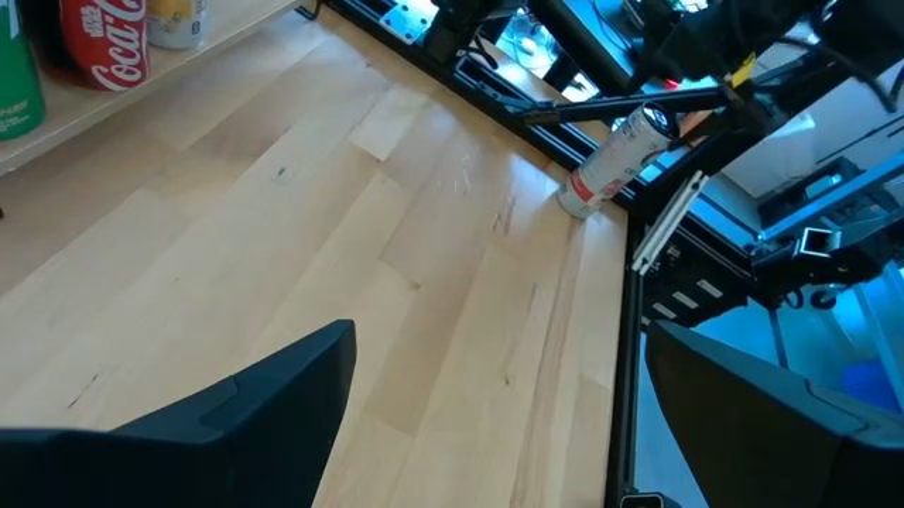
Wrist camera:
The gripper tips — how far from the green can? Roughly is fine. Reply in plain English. Distance from the claw tips to the green can is estimated at 338 millimeters.
